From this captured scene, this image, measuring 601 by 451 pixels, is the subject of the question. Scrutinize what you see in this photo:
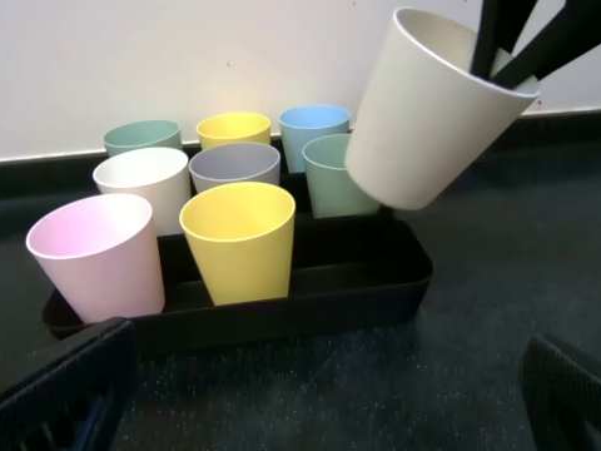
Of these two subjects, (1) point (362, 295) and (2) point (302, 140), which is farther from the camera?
(2) point (302, 140)

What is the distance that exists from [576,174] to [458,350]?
0.340 m

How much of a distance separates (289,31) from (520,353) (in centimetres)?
37.1

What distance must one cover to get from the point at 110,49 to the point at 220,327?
0.328 meters

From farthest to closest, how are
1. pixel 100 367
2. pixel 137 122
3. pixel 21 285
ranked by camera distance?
pixel 137 122 → pixel 21 285 → pixel 100 367

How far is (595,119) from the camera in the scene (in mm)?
526

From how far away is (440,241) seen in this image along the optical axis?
376mm

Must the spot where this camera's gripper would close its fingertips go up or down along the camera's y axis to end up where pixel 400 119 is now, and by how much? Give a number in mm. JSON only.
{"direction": "up", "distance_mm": 83}

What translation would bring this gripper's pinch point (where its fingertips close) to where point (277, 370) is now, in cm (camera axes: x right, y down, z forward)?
(-1.7, 5.8, 16.8)

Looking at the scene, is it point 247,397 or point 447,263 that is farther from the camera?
point 447,263

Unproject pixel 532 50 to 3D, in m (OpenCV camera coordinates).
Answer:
(0.103, -0.077, 0.176)

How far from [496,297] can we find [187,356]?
0.766 feet

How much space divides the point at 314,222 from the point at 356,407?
0.465 ft

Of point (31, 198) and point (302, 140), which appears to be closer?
point (302, 140)

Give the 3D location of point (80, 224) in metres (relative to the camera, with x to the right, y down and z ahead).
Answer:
(-0.153, 0.000, 0.284)

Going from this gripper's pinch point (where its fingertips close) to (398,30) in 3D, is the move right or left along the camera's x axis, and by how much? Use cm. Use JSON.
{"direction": "right", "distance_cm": 3.8}

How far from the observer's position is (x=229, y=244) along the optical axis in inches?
9.31

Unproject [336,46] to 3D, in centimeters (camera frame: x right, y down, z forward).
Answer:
(4.0, -19.6, 44.5)

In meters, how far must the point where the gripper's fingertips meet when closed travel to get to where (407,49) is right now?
0.133

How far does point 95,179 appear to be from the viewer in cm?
32.5

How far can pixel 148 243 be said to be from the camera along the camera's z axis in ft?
0.884

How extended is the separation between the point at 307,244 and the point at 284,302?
3.31 inches

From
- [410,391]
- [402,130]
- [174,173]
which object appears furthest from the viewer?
[174,173]

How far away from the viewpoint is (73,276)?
0.237 m

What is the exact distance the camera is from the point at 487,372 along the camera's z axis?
0.833 feet

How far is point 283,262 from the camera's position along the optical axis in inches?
10.47

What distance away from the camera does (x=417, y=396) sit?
0.796ft
